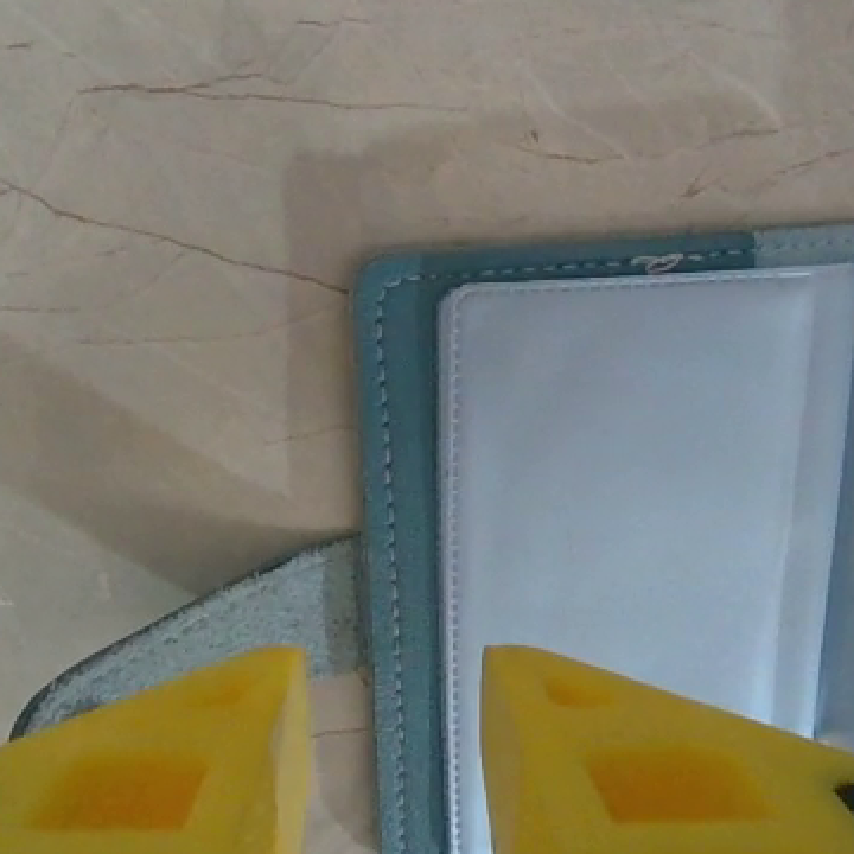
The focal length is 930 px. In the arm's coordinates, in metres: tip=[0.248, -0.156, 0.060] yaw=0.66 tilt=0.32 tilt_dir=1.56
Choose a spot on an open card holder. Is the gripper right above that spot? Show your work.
Open card holder: at (639, 556)
Going straight down, the gripper lands at: (330, 523)
Error right in the image ~ 0.046 m
Error up in the image ~ -0.006 m
Image right, in the arm's axes = (cos(yaw), sin(yaw)) = (cos(0.66), sin(0.66)) = (0.790, 0.613)
Image up, in the arm's axes = (-sin(yaw), cos(yaw)) = (-0.613, 0.790)
Move = error right * image right + error up * image up = 0.046 * (0.790, 0.613) + (-0.006) * (-0.613, 0.790) = (0.040, 0.023) m
New position = tip + move = (0.248, -0.156) + (0.040, 0.023) = (0.288, -0.133) m
Length of the move = sqrt(0.040**2 + 0.023**2) = 0.046 m
Lined up (within 0.02 m)? 0.046 >= 0.02, so no
